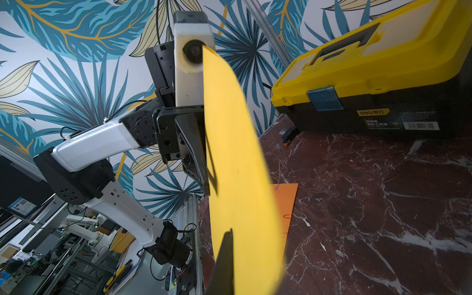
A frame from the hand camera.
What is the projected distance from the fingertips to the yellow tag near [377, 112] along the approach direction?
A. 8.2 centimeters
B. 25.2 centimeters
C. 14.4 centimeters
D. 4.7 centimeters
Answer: B. 25.2 centimeters
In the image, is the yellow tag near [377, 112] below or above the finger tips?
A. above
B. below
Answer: A. above
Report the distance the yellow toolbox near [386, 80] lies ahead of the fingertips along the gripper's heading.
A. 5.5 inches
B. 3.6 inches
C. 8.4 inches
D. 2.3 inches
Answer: C. 8.4 inches
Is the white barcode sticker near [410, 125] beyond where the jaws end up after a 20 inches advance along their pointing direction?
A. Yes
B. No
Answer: B. No
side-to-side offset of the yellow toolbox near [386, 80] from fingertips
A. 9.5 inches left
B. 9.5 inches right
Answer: B. 9.5 inches right
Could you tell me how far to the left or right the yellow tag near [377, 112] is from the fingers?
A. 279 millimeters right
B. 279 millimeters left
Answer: A. 279 millimeters right
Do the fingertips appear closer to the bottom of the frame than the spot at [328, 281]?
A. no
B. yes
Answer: A. no
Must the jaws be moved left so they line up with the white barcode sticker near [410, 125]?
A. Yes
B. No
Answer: B. No
